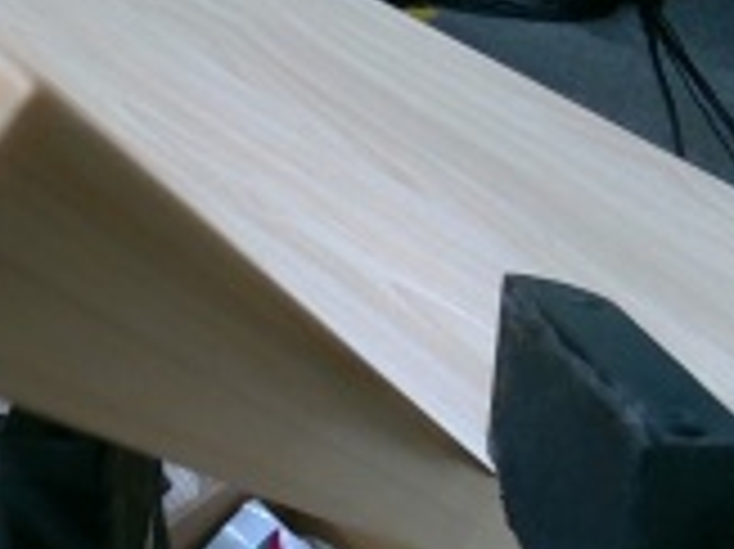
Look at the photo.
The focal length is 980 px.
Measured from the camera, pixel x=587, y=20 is 1.851 metres away.
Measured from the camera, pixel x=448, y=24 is 1.795 metres away.
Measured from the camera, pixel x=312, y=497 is 0.090 metres away.
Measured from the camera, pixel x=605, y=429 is 0.078 metres away.
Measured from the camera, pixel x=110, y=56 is 0.516 metres away.
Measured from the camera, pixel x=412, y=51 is 0.545 metres away.
